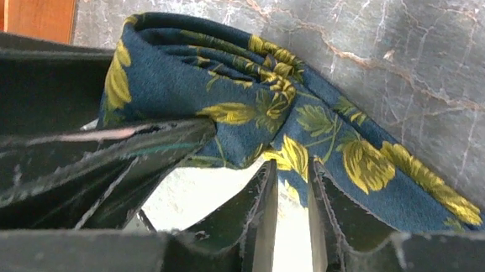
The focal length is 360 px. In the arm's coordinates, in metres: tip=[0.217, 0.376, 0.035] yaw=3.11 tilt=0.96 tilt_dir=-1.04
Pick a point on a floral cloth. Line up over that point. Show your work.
Floral cloth: at (192, 69)
Where the gripper would land: (327, 157)
Offset right in the image ≈ -0.015 m
Offset up in the image ≈ 0.041 m
Image right, in the arm's axes = (cos(yaw), sin(yaw)) = (cos(3.11), sin(3.11)) = (-1.000, 0.032)
Image up, in the arm's axes = (-sin(yaw), cos(yaw)) = (-0.032, -1.000)
Move = offset right · image right + offset up · image up = -0.015 · (-1.000, 0.032) + 0.041 · (-0.032, -1.000) = (0.014, -0.041) m
Goal = tip + move = (0.217, 0.376) + (0.014, -0.041) = (0.231, 0.335) m
Distance to move = √(0.014² + (-0.041)²) = 0.043 m
Lined up to begin with (within 0.02 m)? 0.043 ≥ 0.02, so no
